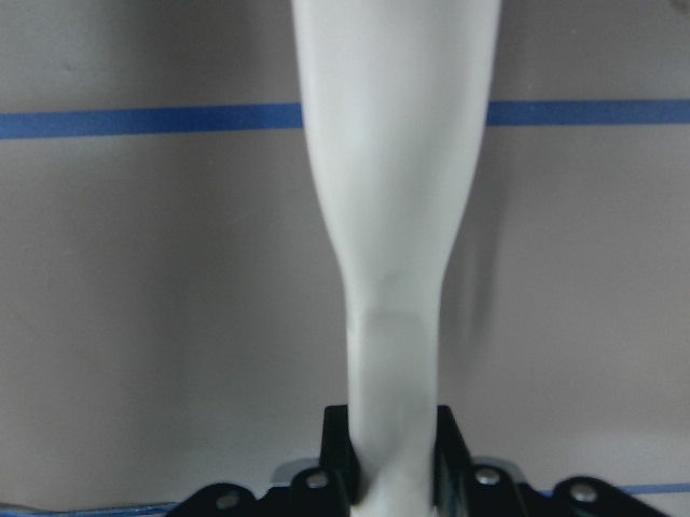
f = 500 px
Operator: Tell me how far into the scene pixel <317, 56> sits, measured from the camera. Use metres. A rough figure will do. Digits only.
Robot: 0.14
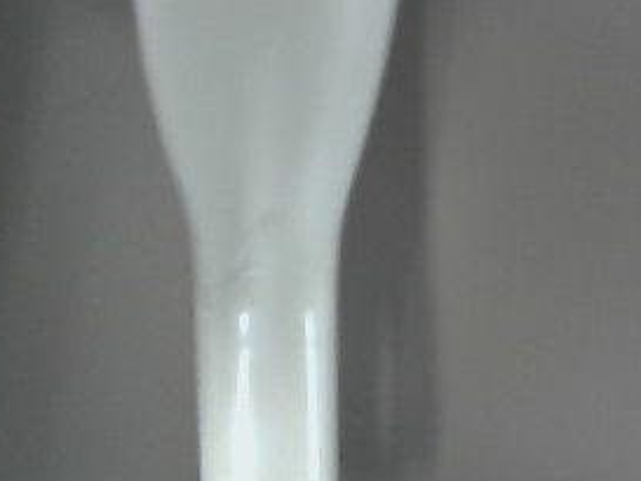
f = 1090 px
Operator: Tell me how far into the scene pixel <12, 214> sits, measured from the camera. Use metres. A rough figure will do. Digits only.
Robot: 0.23
